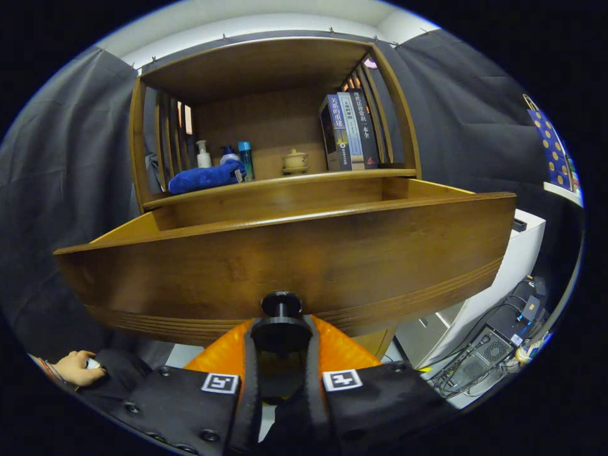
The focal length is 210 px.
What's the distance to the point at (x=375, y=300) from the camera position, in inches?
The depth is 6.5 in.

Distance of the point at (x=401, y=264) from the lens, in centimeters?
15.5 cm or so.

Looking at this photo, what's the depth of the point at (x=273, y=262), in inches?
5.6 in or so.

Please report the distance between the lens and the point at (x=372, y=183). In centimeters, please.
47.1 cm from the camera.

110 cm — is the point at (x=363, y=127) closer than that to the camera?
yep

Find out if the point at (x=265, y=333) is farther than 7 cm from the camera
yep

